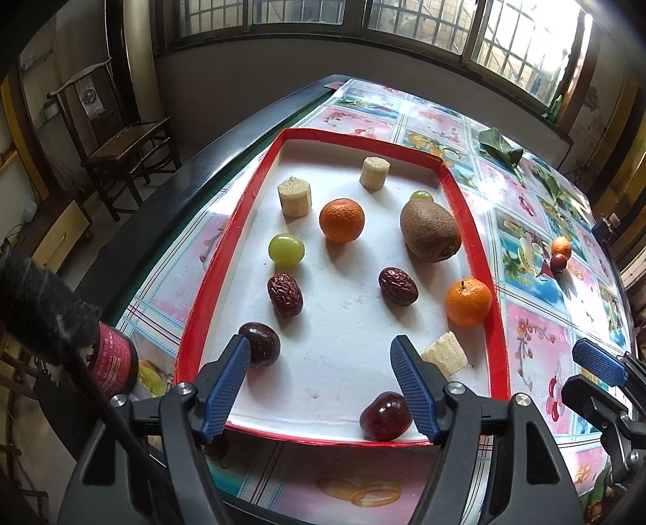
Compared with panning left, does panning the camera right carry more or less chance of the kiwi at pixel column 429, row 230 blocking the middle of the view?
more

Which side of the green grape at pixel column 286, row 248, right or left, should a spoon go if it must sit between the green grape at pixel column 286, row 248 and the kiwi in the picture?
right

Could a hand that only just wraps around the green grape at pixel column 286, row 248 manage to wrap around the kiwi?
no

